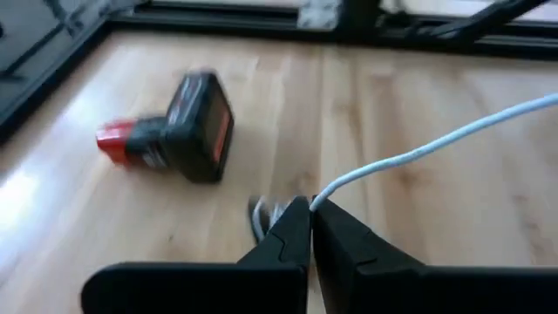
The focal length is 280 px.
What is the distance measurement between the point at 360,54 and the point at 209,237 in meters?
0.314

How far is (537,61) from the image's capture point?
37.8 cm

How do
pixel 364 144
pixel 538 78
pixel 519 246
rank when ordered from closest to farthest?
pixel 519 246 < pixel 364 144 < pixel 538 78

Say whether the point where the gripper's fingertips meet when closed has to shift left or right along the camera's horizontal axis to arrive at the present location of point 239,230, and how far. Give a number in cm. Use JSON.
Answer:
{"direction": "left", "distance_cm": 4.4}

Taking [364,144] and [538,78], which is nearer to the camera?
[364,144]

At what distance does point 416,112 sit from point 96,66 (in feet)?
1.350

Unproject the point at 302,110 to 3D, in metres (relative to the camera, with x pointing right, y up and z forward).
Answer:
(0.024, 0.056, 0.322)

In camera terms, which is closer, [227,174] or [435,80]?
[227,174]

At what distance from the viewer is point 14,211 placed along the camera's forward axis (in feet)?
0.797

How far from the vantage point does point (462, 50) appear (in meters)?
0.390

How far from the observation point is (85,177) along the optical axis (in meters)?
0.264

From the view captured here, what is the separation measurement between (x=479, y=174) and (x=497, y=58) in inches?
8.61

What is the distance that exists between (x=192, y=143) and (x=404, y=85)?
27.0 centimetres

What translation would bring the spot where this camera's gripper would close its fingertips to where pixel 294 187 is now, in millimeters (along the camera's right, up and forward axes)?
(2, -6, 149)

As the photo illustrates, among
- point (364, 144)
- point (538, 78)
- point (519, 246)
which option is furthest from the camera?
point (538, 78)

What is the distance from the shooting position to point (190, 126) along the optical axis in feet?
0.711

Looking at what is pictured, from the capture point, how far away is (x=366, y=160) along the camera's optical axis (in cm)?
27.7

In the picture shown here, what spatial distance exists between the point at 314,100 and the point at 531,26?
35.2 centimetres

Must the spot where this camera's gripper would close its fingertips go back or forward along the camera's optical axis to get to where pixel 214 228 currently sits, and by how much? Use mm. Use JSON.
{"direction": "forward", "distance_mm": 124}

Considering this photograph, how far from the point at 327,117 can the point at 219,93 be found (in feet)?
0.398

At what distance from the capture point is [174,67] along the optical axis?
37.2 cm

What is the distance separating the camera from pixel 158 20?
422mm

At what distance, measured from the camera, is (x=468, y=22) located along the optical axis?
37.3 cm

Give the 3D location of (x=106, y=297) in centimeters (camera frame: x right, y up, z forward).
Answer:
(-2.2, -1.8, 3.5)

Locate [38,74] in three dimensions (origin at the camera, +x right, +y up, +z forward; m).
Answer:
(-0.295, 0.103, 0.341)

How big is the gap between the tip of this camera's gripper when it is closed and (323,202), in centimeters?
1.5

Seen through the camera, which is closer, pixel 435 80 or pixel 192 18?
pixel 435 80
